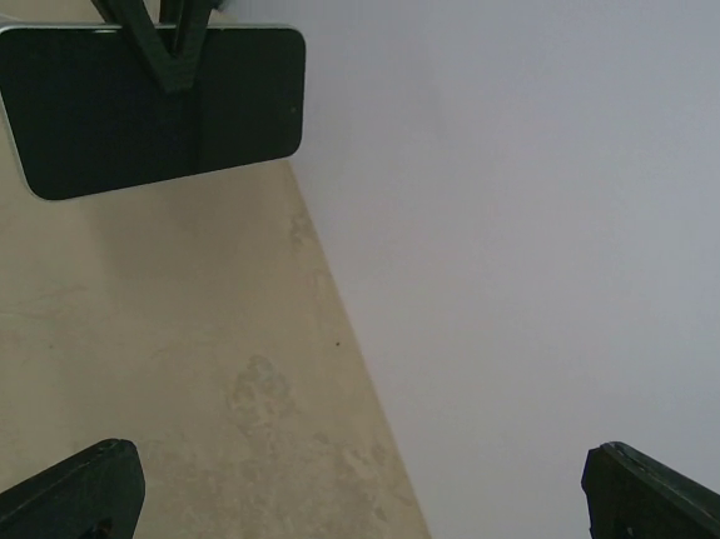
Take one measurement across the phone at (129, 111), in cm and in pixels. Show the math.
Real size ≈ 14.3 cm
Edge pixels: (3, 110), (302, 114)
Size in the image = √((302 − 3)² + (114 − 110)²) = 299 px
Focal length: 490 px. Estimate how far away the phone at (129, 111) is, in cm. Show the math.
Depth = focal length × real size / size in the image = 490 × 14.3 / 299 = 23.4 cm
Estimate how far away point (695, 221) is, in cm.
41.6
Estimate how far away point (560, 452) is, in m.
0.502
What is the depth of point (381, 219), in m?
0.580
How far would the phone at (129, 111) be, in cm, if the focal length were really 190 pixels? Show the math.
Depth = focal length × real size / size in the image = 190 × 14.3 / 299 = 9.1 cm
